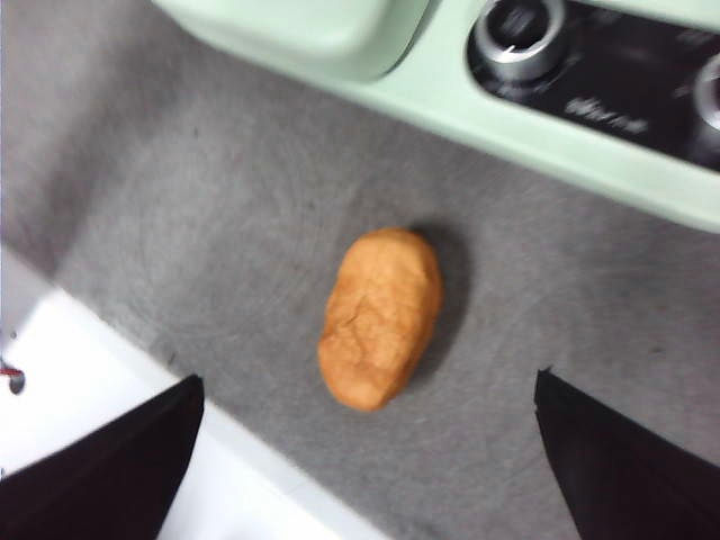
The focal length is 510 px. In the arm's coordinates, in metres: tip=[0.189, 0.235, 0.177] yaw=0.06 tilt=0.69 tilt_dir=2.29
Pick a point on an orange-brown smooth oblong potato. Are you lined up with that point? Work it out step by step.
Orange-brown smooth oblong potato: pixel (386, 298)
Spot straight below the gripper: (504, 370)
Error right in the image ≈ -0.044 m
Error up in the image ≈ 0.033 m
Image right, in the arm's axes = (cos(yaw), sin(yaw)) = (cos(0.06), sin(0.06)) = (0.998, 0.060)
Image up, in the arm's axes = (-sin(yaw), cos(yaw)) = (-0.060, 0.998)
Move = error right · image right + error up · image up = -0.044 · (0.998, 0.060) + 0.033 · (-0.060, 0.998) = (-0.046, 0.030) m
Target = tip + move = (0.189, 0.235) + (-0.046, 0.030) = (0.143, 0.265) m
Distance to move = √((-0.046)² + 0.030²) = 0.055 m
Lined up (within 0.02 m)? 0.055 ≥ 0.02, so no
